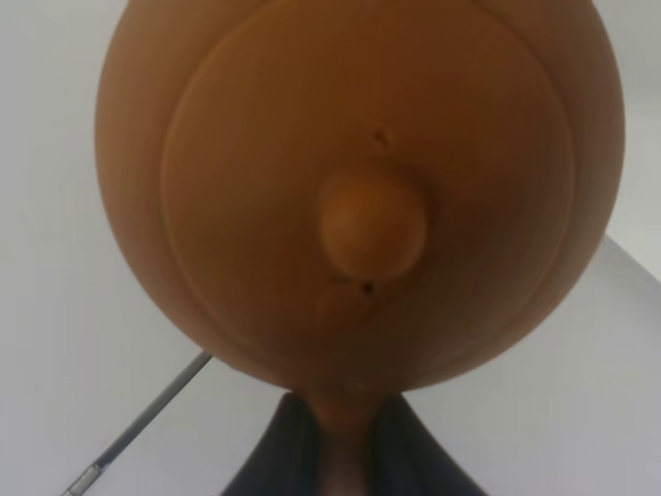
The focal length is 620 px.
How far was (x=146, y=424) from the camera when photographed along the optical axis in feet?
0.736

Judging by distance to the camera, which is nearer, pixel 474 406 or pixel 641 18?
pixel 641 18

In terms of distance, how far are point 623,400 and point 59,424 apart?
9.60 inches

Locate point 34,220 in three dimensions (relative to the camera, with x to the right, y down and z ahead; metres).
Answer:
(-0.095, -0.010, 0.199)

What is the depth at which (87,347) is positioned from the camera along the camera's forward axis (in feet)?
0.700

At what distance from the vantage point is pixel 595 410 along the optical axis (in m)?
0.295

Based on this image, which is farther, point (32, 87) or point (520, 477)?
point (520, 477)

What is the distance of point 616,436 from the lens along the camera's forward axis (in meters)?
0.298

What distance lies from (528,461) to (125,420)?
177mm

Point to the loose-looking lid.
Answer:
(372, 221)

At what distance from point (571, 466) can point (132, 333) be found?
0.208m

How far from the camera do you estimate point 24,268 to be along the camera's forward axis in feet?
0.657

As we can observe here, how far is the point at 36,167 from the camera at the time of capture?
0.196 metres

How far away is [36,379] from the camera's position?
209 mm

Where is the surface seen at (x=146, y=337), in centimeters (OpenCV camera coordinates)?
(-6.7, 3.0, 22.1)

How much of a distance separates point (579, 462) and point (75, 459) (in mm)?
219

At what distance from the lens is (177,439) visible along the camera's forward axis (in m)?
0.230
